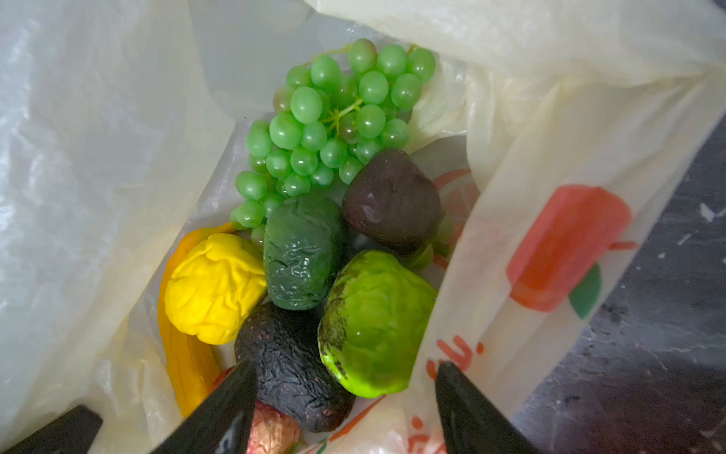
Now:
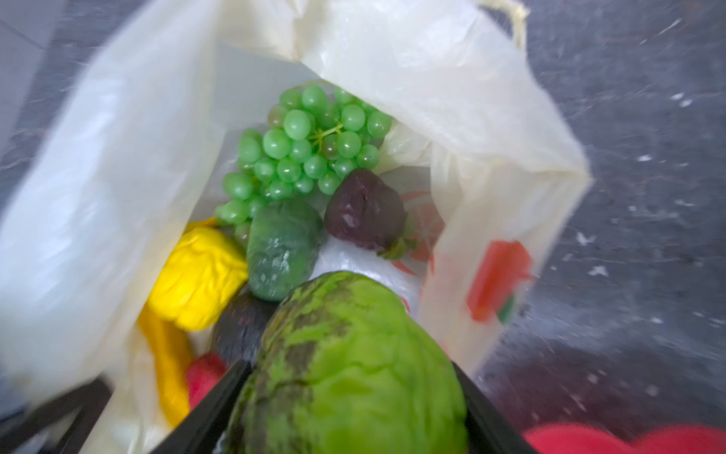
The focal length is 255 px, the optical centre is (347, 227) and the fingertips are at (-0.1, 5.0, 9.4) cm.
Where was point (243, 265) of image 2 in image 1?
[261, 273]
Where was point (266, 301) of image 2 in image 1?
[287, 311]
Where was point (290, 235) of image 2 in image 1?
[309, 237]
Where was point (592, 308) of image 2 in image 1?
[724, 310]
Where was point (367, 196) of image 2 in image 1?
[396, 182]
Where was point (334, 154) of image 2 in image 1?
[355, 137]
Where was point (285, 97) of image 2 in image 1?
[293, 76]
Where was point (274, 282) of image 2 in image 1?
[295, 291]
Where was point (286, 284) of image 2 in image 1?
[308, 293]
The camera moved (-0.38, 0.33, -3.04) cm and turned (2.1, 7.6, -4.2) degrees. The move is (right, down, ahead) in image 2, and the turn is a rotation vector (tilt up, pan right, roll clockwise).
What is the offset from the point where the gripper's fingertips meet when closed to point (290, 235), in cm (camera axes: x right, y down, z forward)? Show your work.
Match in image 1: (309, 237)
Lens distortion: small
Corrected for the turn = (309, 237) rotated by (-2.1, -7.6, 4.2) degrees = (272, 243)
Parallax in x = 272 - 290 = -18 px
Pixels from centre = 272 - 347 = -75 px
Depth = (focal length * move right - pixels from centre * move ahead) / parallax = (255 * (-0.38) - (-75) * (-3.04)) / (-18) = (-96.9 - 228) / (-18) = -324.9 / (-18) = 18.0 cm
Right of the camera = (x - centre x) * depth / focal length = (290 - 347) * 18.0 / 255 = -4.0 cm
Down from the camera = (y - centre y) * depth / focal length = (235 - 227) * 18.0 / 255 = 0.6 cm
Offset = (right, down, depth) - fingertips = (-4.0, 0.6, 18.0) - (-0.1, 5.0, 9.4) = (-3.9, -4.4, 8.6) cm
Between the fingers? no
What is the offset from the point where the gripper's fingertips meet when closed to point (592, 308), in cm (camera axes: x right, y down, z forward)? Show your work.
Match in image 1: (724, 310)
Lens distortion: small
Corrected for the turn = (724, 310) rotated by (-2.1, -7.6, 4.2) degrees = (631, 329)
Parallax in x = 631 - 592 = 39 px
Pixels from centre = 631 - 347 = 284 px
Depth = (focal length * move right - pixels from centre * move ahead) / parallax = (255 * (-0.38) - 284 * (-3.04)) / 39 = (-96.9 - (-863.36)) / 39 = 766.46 / 39 = 19.7 cm
Right of the camera ≈ 19.0 cm
Down from the camera ≈ 5.9 cm
Offset = (right, down, depth) - fingertips = (19.0, 5.9, 19.7) - (-0.1, 5.0, 9.4) = (19.1, 0.9, 10.3) cm
Between the fingers? no
